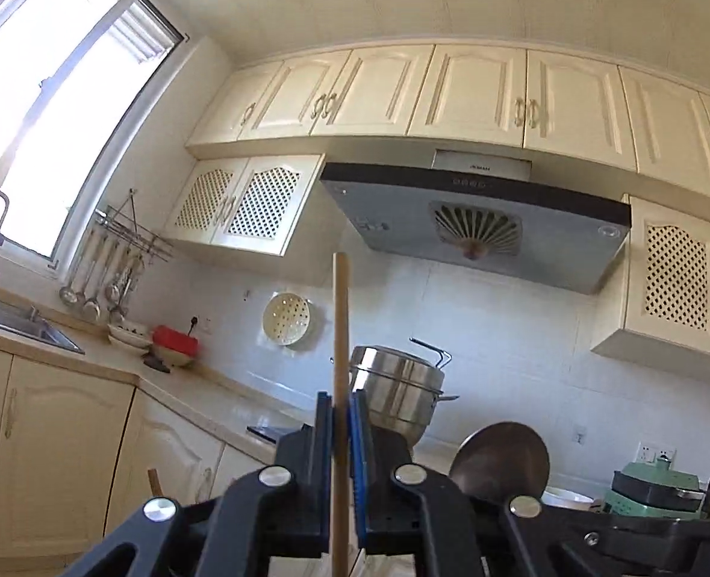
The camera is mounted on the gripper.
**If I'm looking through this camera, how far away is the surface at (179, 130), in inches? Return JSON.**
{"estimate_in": 60.9}

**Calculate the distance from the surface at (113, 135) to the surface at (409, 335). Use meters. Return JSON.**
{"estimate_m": 1.544}

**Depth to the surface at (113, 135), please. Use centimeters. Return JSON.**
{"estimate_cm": 130.6}

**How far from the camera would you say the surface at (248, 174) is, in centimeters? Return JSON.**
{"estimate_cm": 150.6}

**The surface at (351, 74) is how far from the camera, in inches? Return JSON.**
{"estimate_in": 52.9}

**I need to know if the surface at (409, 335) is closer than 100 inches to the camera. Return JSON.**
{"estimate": true}

